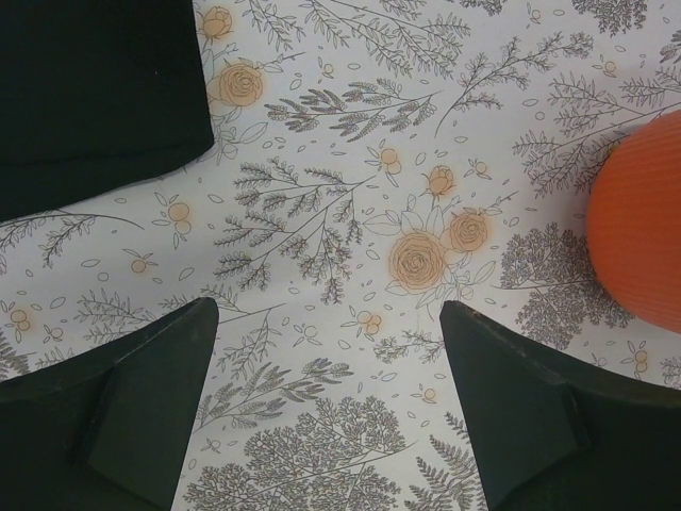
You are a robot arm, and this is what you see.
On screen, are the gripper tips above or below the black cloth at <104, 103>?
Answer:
In the photo, the gripper tips are below the black cloth at <104, 103>.
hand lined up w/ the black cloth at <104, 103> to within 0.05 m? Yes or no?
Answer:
no
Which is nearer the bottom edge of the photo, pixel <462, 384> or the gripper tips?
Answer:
Pixel <462, 384> is closer to the bottom edge than the gripper tips.
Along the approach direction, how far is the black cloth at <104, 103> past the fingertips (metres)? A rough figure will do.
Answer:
About 0.13 m along the axis.
